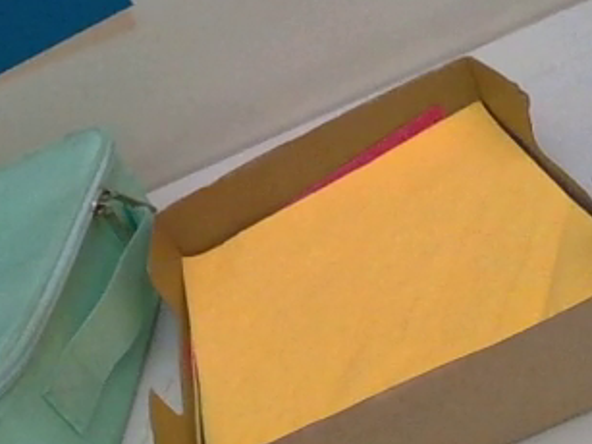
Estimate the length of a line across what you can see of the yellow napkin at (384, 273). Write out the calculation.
Physical span ~ 20.1 cm
Edges: (197, 367), (557, 187)
Span in pixels = sqrt((557 - 197)**2 + (367 - 187)**2) = 402 px
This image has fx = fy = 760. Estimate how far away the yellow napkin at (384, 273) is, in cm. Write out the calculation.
Depth = focal length * physical span / span in pixels = 760 * 20.1 / 402 = 38.0 cm
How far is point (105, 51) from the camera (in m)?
0.593
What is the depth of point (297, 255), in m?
0.424
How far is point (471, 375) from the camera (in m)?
0.269
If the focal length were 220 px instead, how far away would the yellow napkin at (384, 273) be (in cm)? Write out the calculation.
Depth = focal length * physical span / span in pixels = 220 * 20.1 / 402 = 11.0 cm
